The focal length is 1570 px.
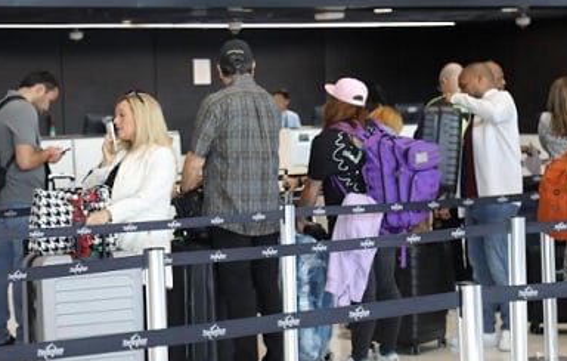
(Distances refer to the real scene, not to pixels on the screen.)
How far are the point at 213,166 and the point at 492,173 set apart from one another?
1.83 meters

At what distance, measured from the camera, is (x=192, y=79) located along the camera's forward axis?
14.2 m

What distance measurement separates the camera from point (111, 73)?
13849 mm

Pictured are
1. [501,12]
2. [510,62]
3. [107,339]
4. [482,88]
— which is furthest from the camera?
[510,62]

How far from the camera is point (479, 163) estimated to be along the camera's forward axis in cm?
840

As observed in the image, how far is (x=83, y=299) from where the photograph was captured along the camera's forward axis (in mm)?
6842

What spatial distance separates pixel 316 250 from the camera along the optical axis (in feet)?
19.9

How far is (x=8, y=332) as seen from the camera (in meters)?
8.57

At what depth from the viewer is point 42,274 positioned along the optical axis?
5.72 meters

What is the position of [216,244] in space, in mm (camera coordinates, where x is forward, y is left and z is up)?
(7150, 307, -293)

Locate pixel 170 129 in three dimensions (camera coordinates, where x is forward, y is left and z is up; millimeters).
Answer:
(14050, 1014, 457)

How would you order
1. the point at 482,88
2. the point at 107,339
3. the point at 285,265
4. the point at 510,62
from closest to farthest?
the point at 107,339 < the point at 285,265 < the point at 482,88 < the point at 510,62

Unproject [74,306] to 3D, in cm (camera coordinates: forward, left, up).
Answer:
(684, 91, -55)

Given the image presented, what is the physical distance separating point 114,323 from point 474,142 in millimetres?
2486

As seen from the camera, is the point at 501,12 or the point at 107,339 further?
the point at 501,12

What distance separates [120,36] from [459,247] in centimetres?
570

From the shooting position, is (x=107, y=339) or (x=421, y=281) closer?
(x=107, y=339)

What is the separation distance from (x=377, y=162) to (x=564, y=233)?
1.17 m

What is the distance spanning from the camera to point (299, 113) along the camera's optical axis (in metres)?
14.8

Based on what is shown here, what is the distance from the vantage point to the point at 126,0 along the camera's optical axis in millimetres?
10118

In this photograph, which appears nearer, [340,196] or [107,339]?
[107,339]

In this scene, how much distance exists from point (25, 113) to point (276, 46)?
6.34m

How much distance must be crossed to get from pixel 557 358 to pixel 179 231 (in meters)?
2.05
